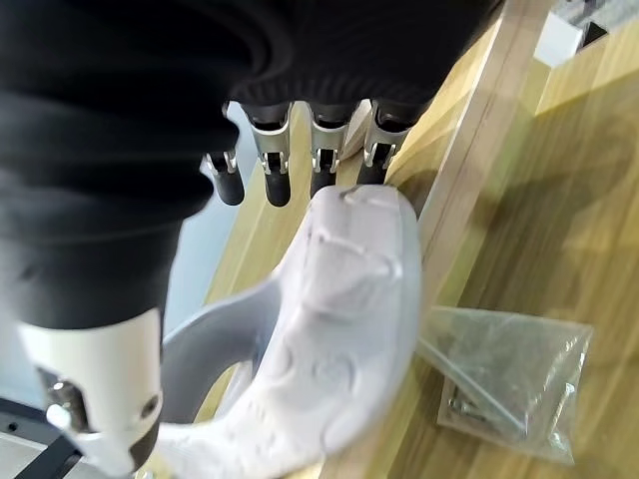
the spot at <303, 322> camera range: 10.3 centimeters
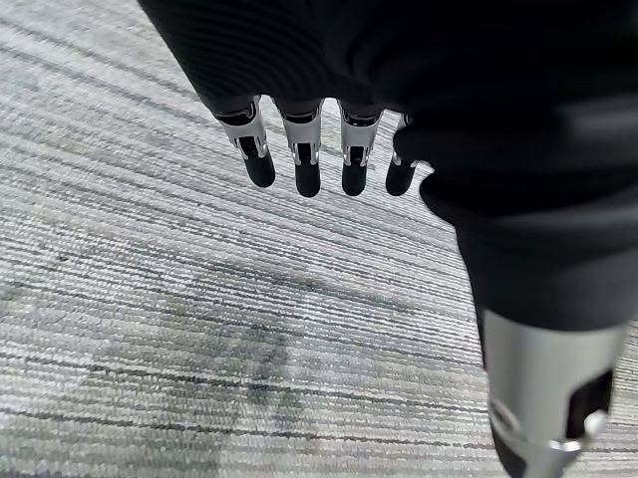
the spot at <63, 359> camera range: 18.8 centimeters
